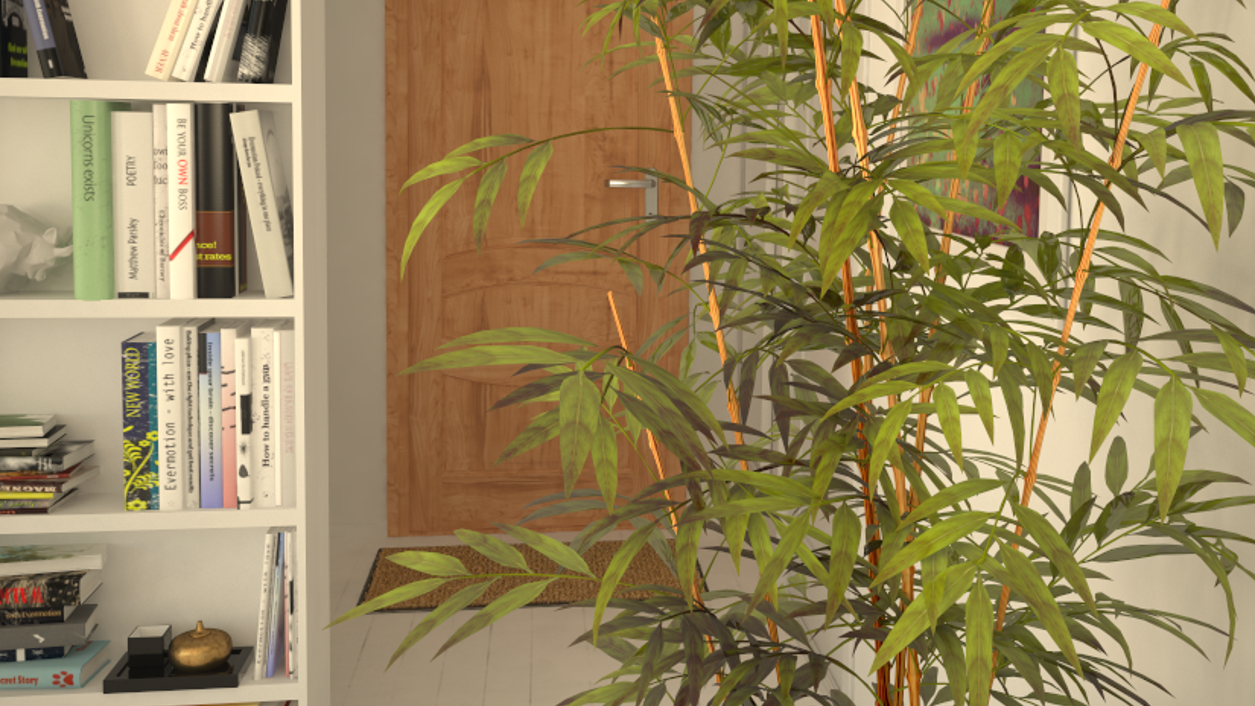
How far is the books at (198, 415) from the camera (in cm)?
236.7
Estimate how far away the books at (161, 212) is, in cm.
233.5
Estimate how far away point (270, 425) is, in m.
2.336
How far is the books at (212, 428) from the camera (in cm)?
233.3
